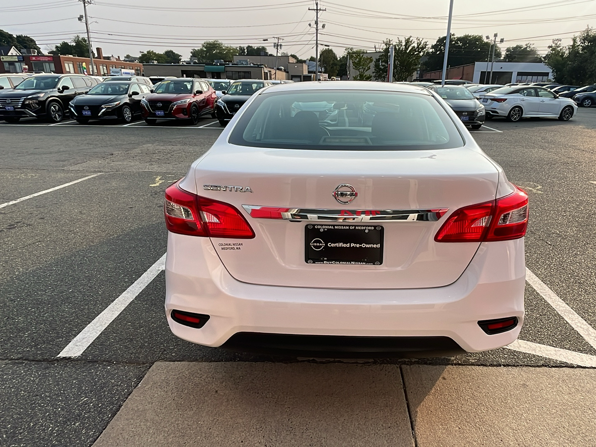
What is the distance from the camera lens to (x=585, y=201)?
18.4 ft

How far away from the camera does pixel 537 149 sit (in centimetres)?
1018

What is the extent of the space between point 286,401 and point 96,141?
37.5 ft

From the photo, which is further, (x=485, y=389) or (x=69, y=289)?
(x=69, y=289)

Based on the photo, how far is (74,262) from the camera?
158 inches

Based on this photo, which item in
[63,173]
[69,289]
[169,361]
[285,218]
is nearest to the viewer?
[285,218]

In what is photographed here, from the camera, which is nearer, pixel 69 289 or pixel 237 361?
pixel 237 361

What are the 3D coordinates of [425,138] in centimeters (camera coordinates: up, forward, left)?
(48, 234, -73)

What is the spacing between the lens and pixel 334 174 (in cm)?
175

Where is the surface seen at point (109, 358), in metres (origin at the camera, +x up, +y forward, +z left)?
(-0.80, 2.63, 1.11)

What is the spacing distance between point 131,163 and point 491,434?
27.1 feet

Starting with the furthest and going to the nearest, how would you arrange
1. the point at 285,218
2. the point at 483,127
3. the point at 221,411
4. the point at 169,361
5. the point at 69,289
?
the point at 483,127, the point at 69,289, the point at 169,361, the point at 221,411, the point at 285,218

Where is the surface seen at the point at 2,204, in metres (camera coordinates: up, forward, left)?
(0.24, 5.86, 3.80)

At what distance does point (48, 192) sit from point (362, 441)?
6.10 metres

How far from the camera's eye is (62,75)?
59.9 ft

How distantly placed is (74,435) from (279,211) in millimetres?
1463

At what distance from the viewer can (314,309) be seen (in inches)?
71.7

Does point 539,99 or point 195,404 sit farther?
point 539,99

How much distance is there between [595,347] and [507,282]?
4.23 feet

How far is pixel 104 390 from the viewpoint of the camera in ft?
7.77

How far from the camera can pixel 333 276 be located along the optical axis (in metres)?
1.85

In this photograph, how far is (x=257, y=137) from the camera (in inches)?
94.3

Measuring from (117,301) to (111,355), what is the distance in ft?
2.34
